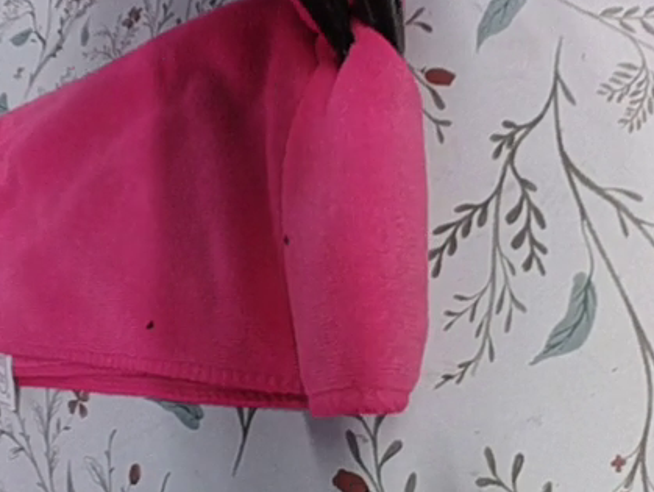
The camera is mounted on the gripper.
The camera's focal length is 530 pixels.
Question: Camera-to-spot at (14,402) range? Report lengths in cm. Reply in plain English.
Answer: It's 21.1cm away.

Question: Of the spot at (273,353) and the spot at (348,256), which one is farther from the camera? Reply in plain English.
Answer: The spot at (273,353) sits farther back.

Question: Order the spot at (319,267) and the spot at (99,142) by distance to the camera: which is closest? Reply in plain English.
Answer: The closer one is the spot at (319,267).

